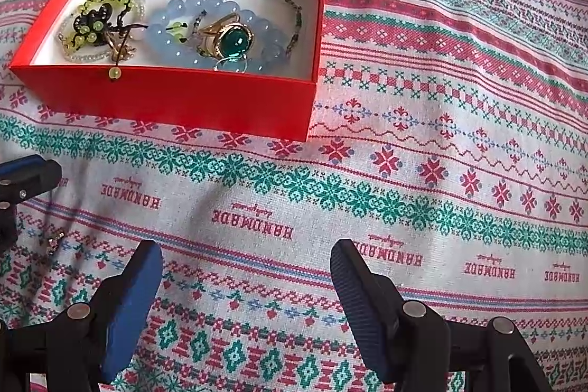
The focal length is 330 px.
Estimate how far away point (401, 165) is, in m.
0.167
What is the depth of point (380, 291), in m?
0.079
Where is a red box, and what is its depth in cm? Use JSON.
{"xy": [239, 102], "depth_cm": 15.7}
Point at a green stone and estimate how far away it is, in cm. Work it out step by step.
Pixel: (233, 45)
Opposite edges: (222, 56), (247, 31)
Apparent span = √((247 - 222)² + (56 - 31)²) = 35 px
Actual span ≈ 1.8 cm
Distance = focal length × actual span / apparent span = 330 × 1.8 / 35 = 17.0 cm
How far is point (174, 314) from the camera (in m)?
0.154
